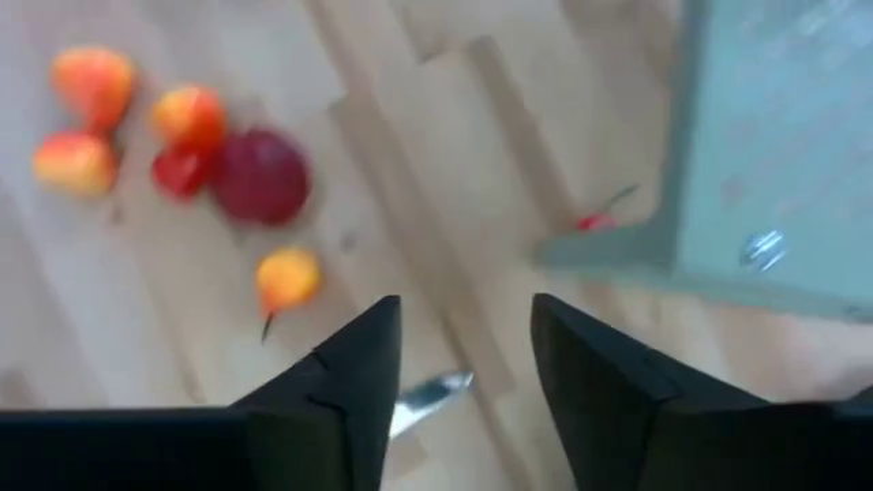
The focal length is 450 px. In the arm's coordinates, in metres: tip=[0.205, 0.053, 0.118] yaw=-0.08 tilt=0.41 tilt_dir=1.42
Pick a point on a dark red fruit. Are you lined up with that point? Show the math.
Dark red fruit: at (261, 179)
Going straight down, the gripper lands at: (446, 290)
Error right in the image ≈ -0.084 m
Error up in the image ≈ 0.051 m
Image right, in the arm's axes = (cos(yaw), sin(yaw)) = (cos(-0.08), sin(-0.08)) = (0.997, -0.080)
Image up, in the arm's axes = (-sin(yaw), cos(yaw)) = (0.080, 0.997)
Move = error right × image right + error up × image up = -0.084 × (0.997, -0.080) + 0.051 × (0.080, 0.997) = (-0.080, 0.058) m
Goal = tip + move = (0.205, 0.053) + (-0.080, 0.058) = (0.125, 0.111) m
Length of the move = √((-0.080)² + 0.058²) = 0.099 m
Lined up (within 0.02 m)? 0.099 ≥ 0.02, so no
